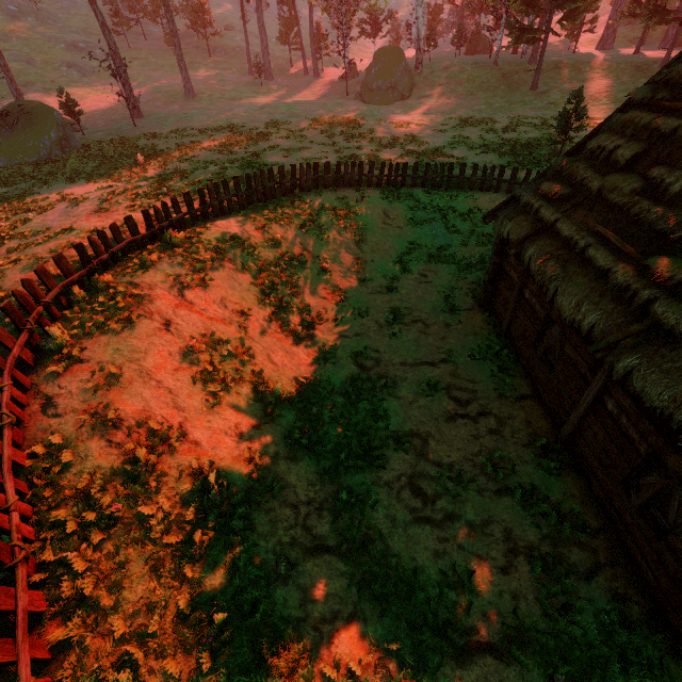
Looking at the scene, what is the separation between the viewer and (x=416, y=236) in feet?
55.8

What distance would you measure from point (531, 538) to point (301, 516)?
15.5 ft

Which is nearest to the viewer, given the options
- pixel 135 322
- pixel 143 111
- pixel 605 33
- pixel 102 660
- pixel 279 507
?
pixel 102 660

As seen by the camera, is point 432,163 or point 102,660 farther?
point 432,163

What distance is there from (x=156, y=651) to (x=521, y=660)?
571cm

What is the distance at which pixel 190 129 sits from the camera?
31.7m

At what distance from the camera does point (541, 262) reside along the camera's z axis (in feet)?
27.6

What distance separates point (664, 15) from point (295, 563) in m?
47.9

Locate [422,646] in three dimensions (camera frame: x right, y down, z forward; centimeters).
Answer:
(138, 517, 577)

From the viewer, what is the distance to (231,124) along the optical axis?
106ft

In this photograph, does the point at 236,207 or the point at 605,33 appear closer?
the point at 236,207

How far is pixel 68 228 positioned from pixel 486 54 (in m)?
59.9

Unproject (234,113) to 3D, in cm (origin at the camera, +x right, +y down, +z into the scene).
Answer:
(-1137, -2439, 3656)

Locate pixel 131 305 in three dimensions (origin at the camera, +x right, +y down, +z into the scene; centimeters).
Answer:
(-540, -92, 880)

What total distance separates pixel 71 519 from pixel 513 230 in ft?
39.0

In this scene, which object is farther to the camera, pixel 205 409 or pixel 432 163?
pixel 432 163

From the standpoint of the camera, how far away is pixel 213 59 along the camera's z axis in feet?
190

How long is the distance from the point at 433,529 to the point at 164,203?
40.7 ft

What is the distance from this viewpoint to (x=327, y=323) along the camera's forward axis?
1256 centimetres

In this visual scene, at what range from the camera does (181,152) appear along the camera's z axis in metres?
26.0

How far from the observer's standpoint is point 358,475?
320 inches

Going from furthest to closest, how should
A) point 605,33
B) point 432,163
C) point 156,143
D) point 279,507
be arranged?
point 605,33, point 156,143, point 432,163, point 279,507

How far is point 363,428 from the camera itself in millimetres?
9055
